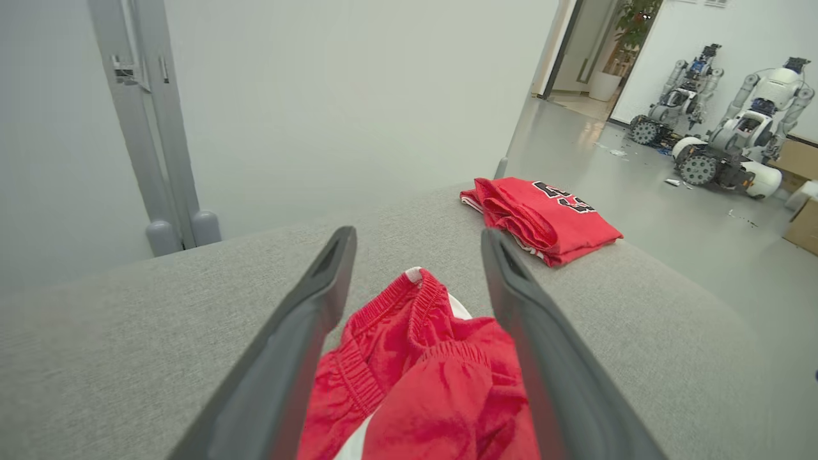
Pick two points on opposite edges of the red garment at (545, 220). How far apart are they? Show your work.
True size ≈ 19.3 cm
Edges: (480, 178), (593, 251)
Apparent size = √((593 − 480)² + (251 − 178)²) = 135 px
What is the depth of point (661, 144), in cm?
323.0
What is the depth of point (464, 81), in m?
0.818
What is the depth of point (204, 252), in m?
0.314
